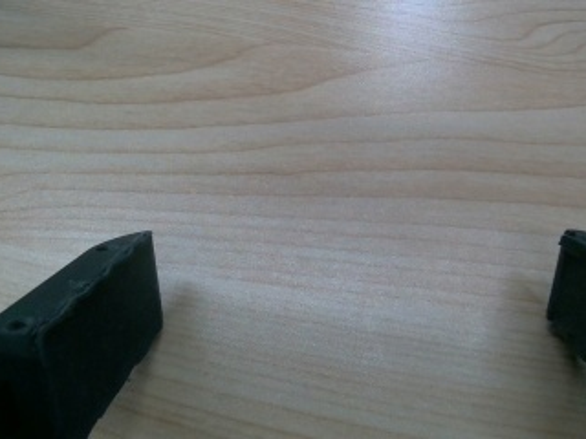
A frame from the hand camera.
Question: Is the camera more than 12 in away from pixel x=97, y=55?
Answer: No

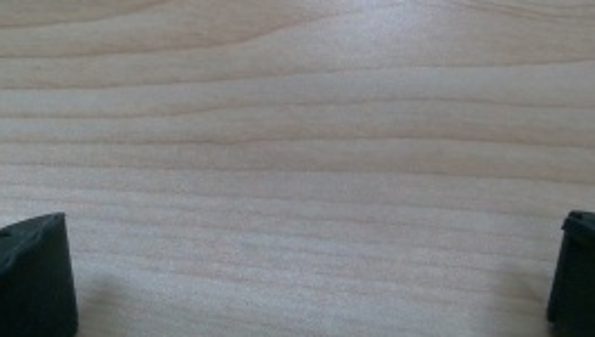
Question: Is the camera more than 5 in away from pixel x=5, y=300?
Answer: No

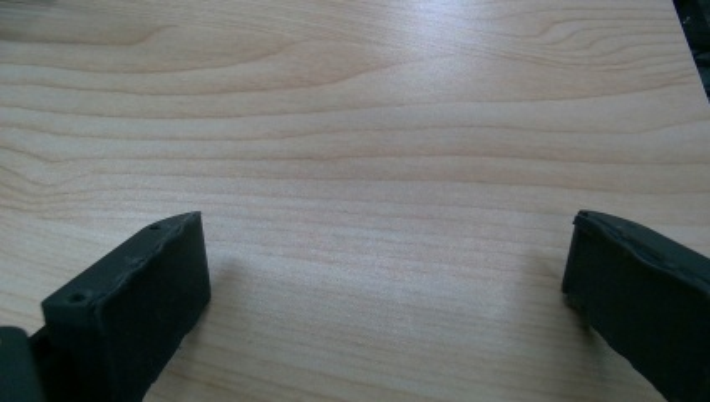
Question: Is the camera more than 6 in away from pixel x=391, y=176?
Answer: No

